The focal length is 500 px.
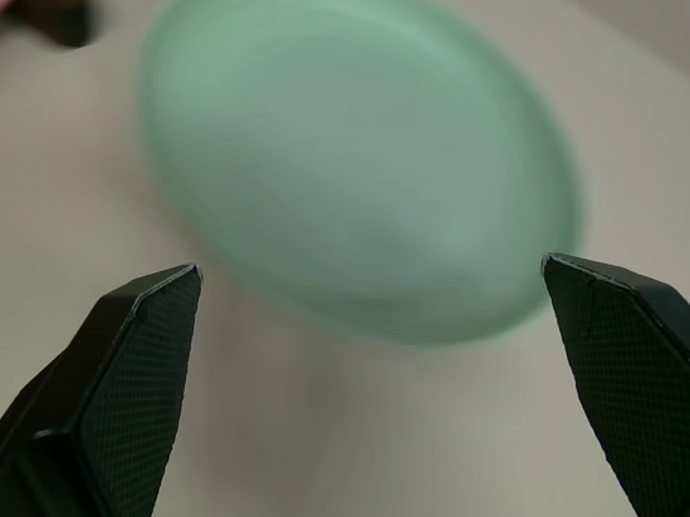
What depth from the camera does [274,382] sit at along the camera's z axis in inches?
5.76

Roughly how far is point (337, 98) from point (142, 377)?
185 millimetres

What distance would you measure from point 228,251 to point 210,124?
0.06 metres

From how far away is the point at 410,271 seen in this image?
19.8 cm

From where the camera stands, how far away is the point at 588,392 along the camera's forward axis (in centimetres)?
8.8

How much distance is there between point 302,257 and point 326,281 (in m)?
0.01

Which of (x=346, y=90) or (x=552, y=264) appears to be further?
(x=346, y=90)

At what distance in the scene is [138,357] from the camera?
0.07 m

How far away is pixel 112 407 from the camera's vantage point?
0.207ft

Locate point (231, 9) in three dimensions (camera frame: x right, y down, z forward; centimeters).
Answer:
(-5.3, -11.6, 22.2)

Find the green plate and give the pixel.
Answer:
(362,143)

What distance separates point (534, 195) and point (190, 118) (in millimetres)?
168

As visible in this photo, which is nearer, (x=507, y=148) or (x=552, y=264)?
(x=552, y=264)

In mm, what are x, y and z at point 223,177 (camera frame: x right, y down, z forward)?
(-46, -31, 184)

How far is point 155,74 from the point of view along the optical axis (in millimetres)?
192

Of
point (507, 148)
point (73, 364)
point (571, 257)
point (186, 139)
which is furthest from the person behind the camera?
point (507, 148)

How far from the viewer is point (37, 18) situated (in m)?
0.18

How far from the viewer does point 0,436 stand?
56mm
